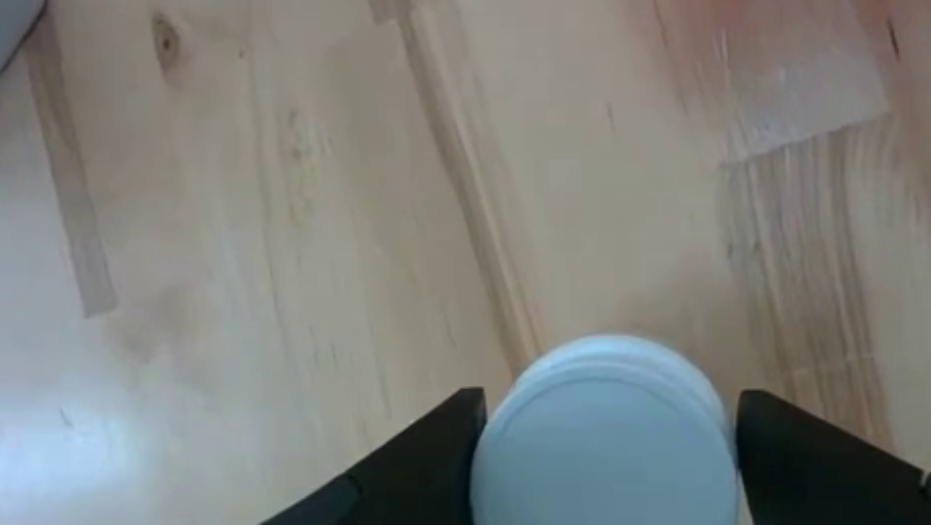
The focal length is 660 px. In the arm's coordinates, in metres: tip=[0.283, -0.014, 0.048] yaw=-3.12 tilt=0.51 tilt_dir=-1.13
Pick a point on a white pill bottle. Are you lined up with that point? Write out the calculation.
White pill bottle: at (604, 481)
Where the gripper would land: (615, 418)
Gap right in the image ≈ 0.002 m
Gap up in the image ≈ -0.006 m
Image right, in the arm's axes = (cos(yaw), sin(yaw)) = (cos(-3.12), sin(-3.12)) = (-1.000, -0.022)
Image up, in the arm's axes = (-sin(yaw), cos(yaw)) = (0.022, -1.000)
Move = gap right × image right + gap up × image up = 0.002 × (-1.000, -0.022) + (-0.006) × (0.022, -1.000) = (-0.002, 0.006) m
Goal = tip + move = (0.283, -0.014) + (-0.002, 0.006) = (0.281, -0.008) m
Length of the move = √((-0.002)² + 0.006²) = 0.006 m
Lined up (within 0.02 m)? 0.006 < 0.02, so yes
